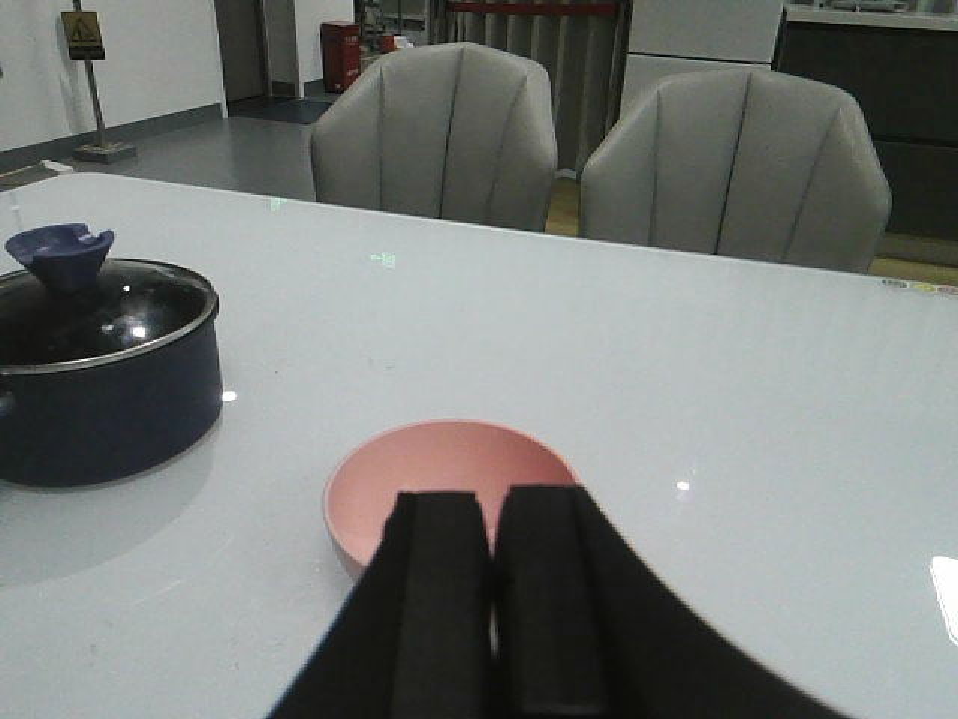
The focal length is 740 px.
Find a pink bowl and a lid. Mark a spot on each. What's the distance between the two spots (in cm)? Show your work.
Pink bowl: at (481, 457), depth ≈ 44.9 cm
Lid: at (138, 306), depth ≈ 48.7 cm
Offset across the image ≈ 24.3 cm
Depth offset = 48.7 − 44.9 = 3.8 cm
Distance = √(offset across the image² + depth offset²) = √(24.3² + 3.8²) = 24.6 cm
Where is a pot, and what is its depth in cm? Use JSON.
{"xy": [111, 385], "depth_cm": 43.9}
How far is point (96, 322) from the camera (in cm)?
46.6
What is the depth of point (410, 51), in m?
1.410
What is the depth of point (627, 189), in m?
1.247
